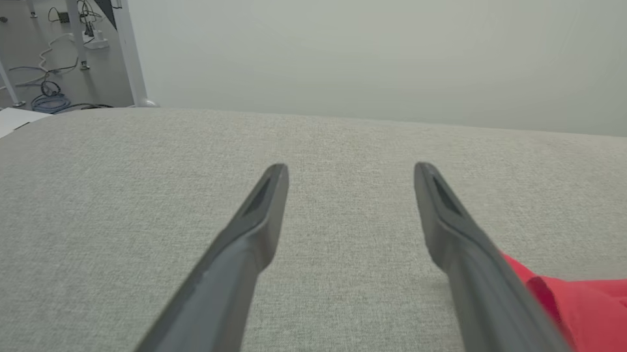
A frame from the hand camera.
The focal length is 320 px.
1. Where in the image can you see a pale wall? Don't guess: give None if it isn't shown.
377,21
2. What's the z-distance of the point at 379,340 from the camera? A rough figure will do. Tell me briefly.
195 millimetres or so.
3. distance camera the point at 554,88
A rough figure will do. Tell me briefly.
Looks like 636 millimetres.
